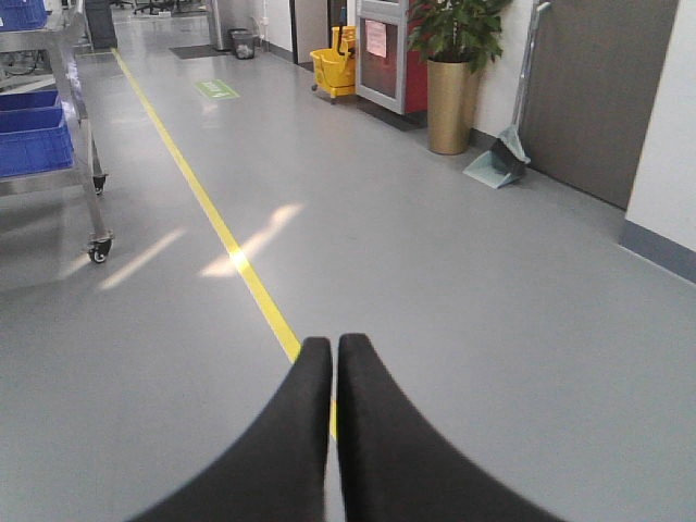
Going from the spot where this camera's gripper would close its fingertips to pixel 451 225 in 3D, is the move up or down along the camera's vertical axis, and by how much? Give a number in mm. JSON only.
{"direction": "up", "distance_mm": 82}

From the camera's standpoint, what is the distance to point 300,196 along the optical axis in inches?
102.75

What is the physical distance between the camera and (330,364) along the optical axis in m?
0.103

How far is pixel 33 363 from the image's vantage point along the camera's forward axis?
1591 mm

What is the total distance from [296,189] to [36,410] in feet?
5.074

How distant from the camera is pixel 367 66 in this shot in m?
3.719

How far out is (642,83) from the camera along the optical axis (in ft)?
7.181

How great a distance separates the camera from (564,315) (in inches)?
69.00

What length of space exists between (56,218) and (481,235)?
1886mm

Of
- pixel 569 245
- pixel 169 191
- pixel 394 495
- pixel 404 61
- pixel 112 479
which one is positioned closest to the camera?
pixel 394 495

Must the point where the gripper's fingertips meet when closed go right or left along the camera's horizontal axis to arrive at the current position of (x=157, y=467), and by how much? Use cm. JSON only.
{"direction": "left", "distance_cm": 42.3}

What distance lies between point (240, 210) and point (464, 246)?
1.023 metres

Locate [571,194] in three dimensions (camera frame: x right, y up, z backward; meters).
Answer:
(1.126, 0.209, -2.600)

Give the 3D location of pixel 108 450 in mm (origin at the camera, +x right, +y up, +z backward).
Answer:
(-555, -517, -1309)

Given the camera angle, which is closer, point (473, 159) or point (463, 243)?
point (463, 243)

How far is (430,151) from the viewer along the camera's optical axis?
315.0cm

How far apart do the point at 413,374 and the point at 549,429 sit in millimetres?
368

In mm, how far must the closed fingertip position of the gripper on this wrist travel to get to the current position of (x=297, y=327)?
1622

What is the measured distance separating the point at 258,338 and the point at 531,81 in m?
1.935

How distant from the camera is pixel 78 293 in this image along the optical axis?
1.911 meters

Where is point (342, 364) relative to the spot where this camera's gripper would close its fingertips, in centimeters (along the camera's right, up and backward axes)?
(0.1, 0.6, 1.8)

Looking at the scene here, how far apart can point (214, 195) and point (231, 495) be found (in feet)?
8.703

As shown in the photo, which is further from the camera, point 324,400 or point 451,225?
point 451,225

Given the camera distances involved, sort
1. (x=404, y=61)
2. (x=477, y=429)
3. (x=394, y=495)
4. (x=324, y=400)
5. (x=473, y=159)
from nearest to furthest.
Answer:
(x=394, y=495) → (x=324, y=400) → (x=477, y=429) → (x=473, y=159) → (x=404, y=61)

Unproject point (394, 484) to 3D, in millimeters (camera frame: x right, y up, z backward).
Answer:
(7, -30, -65)

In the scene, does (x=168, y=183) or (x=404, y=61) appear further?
(x=404, y=61)

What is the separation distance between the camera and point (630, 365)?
1.548 meters
